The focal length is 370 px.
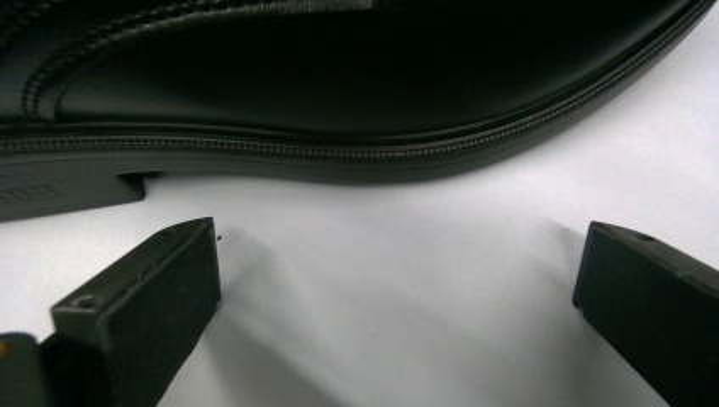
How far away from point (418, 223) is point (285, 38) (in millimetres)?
75

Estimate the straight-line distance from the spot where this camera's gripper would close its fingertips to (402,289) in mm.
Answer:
25

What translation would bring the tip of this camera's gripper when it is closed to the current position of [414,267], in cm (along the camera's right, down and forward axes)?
(1.0, 1.5, 1.2)

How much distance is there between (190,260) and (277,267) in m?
0.049

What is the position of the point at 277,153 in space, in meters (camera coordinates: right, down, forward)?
(-0.024, -0.014, 0.107)

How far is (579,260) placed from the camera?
0.125 m

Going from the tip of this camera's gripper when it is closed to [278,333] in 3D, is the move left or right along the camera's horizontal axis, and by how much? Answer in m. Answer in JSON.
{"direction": "left", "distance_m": 0.034}

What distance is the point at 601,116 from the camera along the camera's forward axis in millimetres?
142

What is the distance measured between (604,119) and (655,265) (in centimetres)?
9.2

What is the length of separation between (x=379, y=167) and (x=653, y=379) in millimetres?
81

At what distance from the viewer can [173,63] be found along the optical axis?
8.2 centimetres

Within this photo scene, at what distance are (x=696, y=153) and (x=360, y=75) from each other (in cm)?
13.4

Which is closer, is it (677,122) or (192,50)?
(192,50)

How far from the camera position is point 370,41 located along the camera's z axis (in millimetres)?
83

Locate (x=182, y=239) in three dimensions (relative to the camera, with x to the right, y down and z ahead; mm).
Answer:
(-36, 8, 76)

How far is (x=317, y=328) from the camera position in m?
0.118

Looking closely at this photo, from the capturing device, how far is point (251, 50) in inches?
3.18

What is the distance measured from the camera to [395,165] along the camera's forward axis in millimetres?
113

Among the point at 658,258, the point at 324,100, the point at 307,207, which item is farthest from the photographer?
the point at 307,207

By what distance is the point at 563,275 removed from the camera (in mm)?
123

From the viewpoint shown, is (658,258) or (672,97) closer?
(658,258)

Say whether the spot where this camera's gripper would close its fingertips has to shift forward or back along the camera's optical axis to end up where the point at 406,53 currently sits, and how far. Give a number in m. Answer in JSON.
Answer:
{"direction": "back", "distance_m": 0.025}

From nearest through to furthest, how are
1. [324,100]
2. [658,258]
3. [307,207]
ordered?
[658,258], [324,100], [307,207]

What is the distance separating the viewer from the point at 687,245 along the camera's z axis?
12.6 centimetres

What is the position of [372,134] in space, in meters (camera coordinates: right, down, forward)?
(0.004, -0.020, 0.110)

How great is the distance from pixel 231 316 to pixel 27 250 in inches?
2.92
